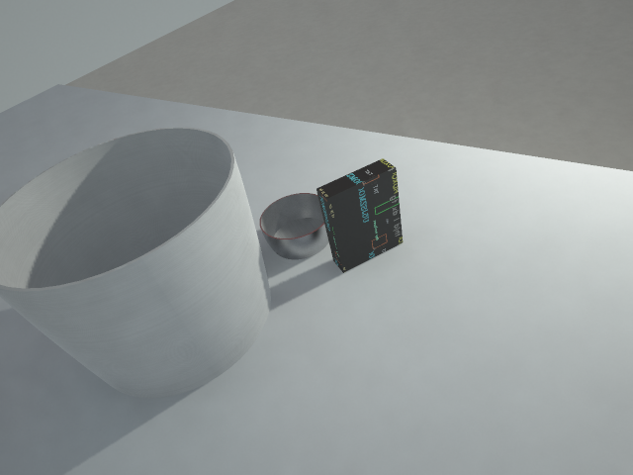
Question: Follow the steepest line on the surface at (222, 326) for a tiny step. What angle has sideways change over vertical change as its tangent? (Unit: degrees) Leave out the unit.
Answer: 5

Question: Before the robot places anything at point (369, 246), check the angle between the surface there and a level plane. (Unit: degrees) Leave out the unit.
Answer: 90

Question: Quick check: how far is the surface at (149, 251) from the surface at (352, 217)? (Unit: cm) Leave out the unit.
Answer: 23

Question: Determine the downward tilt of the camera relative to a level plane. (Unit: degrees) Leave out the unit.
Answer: 40

